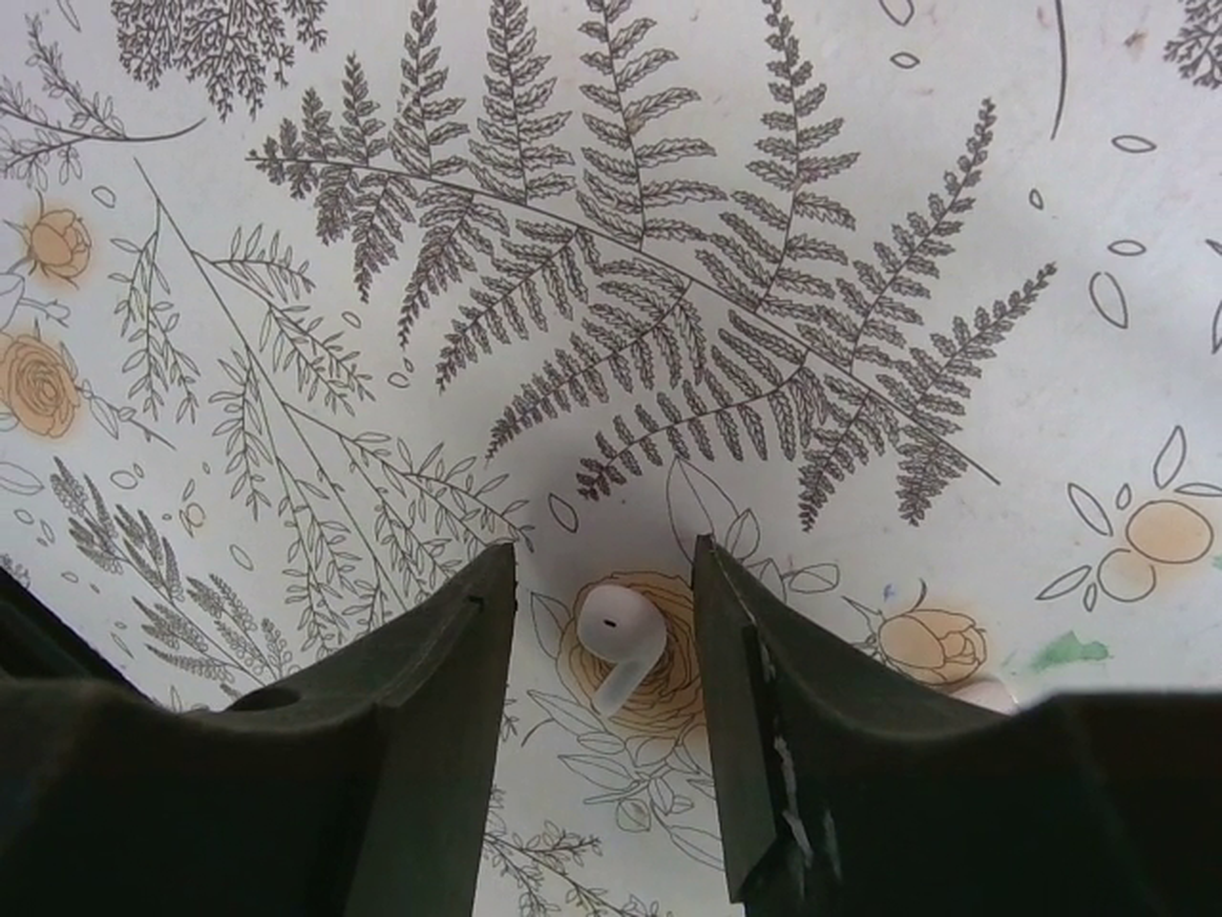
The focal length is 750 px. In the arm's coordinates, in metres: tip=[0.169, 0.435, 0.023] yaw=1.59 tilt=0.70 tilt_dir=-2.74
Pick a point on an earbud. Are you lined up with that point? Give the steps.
Earbud: at (621, 629)
Where the gripper would land if lowered straight down: (618, 548)
Error right in the image ≈ 0.005 m
Error up in the image ≈ -0.012 m
Image right, in the arm's axes = (cos(yaw), sin(yaw)) = (cos(1.59), sin(1.59)) = (-0.019, 1.000)
Image up, in the arm's axes = (-sin(yaw), cos(yaw)) = (-1.000, -0.019)
Move = error right × image right + error up × image up = 0.005 × (-0.019, 1.000) + (-0.012) × (-1.000, -0.019) = (0.012, 0.005) m
Target = tip + move = (0.169, 0.435) + (0.012, 0.005) = (0.181, 0.440) m
Distance to move = √(0.012² + 0.005²) = 0.013 m
Lined up (within 0.02 m)? 0.013 < 0.02, so yes
